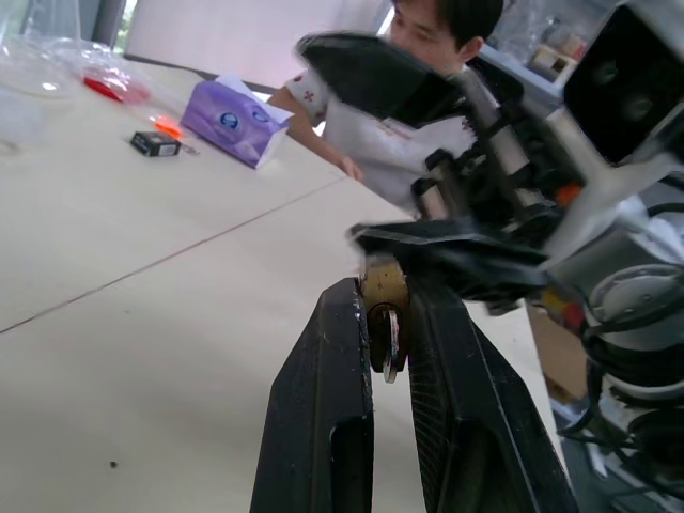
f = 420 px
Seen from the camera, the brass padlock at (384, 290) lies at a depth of 9.0 cm.
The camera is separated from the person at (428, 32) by 78.0 cm.
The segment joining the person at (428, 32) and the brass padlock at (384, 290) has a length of 82.6 cm.
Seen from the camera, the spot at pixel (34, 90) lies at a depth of 40.3 cm.
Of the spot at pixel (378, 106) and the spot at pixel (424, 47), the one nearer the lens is the spot at pixel (378, 106).
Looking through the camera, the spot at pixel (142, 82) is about 56.3 cm away.
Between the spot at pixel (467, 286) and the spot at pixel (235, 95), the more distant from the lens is the spot at pixel (235, 95).
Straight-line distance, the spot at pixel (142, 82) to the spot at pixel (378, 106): 52.7 cm.
